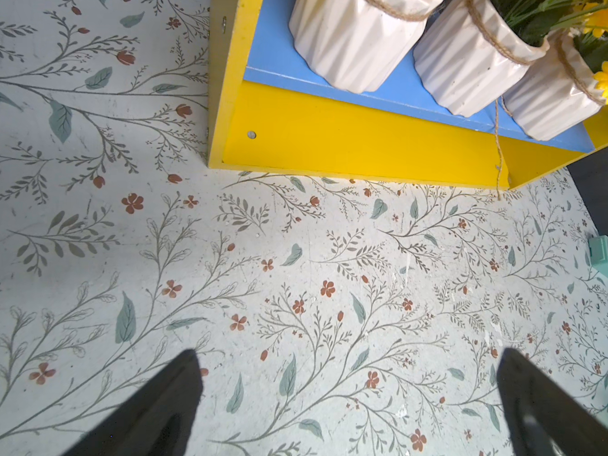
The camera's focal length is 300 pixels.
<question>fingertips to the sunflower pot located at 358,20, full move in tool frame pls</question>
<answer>right by 0.7 centimeters, up by 9.1 centimeters, forward by 16.0 centimeters</answer>
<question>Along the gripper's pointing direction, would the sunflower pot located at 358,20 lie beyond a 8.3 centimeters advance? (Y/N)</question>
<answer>Y</answer>
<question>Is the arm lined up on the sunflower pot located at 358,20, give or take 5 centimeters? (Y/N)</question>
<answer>N</answer>
